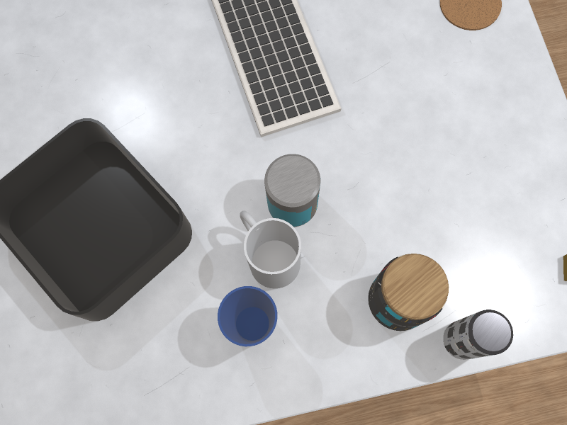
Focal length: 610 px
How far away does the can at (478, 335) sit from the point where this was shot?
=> around 71.8 cm
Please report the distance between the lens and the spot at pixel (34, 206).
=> around 90.8 cm
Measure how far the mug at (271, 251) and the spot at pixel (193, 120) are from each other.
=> around 24.1 cm
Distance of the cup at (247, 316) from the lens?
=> around 85.8 cm
